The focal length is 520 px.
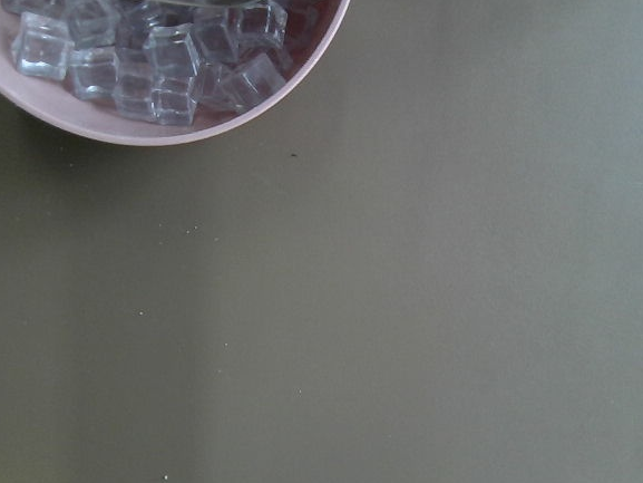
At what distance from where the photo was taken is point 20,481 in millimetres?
352

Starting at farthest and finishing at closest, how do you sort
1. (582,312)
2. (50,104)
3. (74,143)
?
(582,312)
(74,143)
(50,104)

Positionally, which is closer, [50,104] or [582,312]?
[50,104]

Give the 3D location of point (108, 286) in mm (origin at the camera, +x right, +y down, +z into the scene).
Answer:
(-140, 29, 341)

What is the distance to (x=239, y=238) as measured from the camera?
34.0cm

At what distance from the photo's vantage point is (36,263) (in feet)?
1.107

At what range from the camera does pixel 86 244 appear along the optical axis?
337 mm

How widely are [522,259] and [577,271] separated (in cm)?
4.0

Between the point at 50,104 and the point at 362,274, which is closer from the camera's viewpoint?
the point at 50,104

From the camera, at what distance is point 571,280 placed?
0.351 metres

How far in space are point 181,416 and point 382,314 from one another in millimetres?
154

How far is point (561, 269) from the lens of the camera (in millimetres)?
350

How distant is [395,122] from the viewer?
1.103ft

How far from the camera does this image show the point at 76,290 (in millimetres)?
340

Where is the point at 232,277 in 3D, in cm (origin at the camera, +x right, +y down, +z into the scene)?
(-5.9, 2.4, 34.3)

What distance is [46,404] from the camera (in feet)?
1.140

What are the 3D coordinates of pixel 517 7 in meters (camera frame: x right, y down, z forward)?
(0.127, -0.151, 0.331)

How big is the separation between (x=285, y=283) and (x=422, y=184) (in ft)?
0.369

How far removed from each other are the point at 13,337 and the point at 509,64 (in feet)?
1.219

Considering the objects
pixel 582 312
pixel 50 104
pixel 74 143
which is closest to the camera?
pixel 50 104

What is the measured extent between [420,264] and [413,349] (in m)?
0.059

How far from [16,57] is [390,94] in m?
0.211
